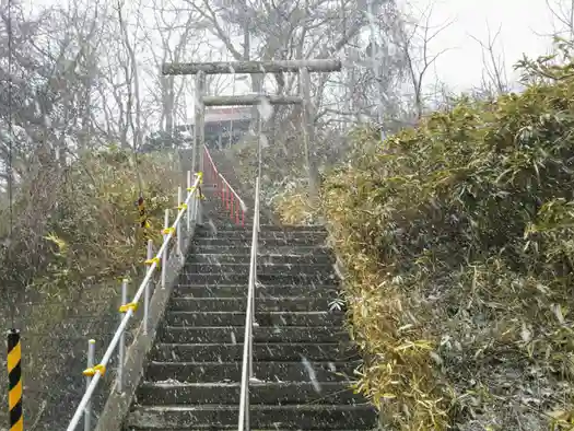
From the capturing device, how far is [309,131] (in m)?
10.4

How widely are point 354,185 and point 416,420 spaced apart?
385cm

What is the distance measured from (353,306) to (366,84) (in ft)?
34.6

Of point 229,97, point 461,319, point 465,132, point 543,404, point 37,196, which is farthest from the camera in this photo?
point 229,97

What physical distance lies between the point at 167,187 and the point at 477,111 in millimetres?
6563

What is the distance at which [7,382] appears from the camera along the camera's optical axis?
755cm

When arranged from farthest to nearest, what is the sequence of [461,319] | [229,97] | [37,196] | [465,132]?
[229,97] → [37,196] → [465,132] → [461,319]

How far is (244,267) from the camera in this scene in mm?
7264

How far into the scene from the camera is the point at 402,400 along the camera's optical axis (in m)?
4.20

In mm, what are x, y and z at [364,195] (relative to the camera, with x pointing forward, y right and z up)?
(6639, 914, 239)

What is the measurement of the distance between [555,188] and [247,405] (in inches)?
115

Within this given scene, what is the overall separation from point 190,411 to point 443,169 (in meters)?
3.23

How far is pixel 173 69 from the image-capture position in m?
10.2

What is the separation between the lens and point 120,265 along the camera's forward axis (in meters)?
7.83

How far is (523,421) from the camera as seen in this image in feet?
11.9

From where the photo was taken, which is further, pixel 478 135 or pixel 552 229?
pixel 478 135

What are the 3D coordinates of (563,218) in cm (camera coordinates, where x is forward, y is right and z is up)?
(394, 191, -2)

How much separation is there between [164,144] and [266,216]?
12.6 metres

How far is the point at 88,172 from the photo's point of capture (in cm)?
925

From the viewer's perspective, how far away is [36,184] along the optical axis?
28.6ft

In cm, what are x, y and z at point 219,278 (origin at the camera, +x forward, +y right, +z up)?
(692, -85, -78)

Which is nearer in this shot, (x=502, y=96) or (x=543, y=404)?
(x=543, y=404)
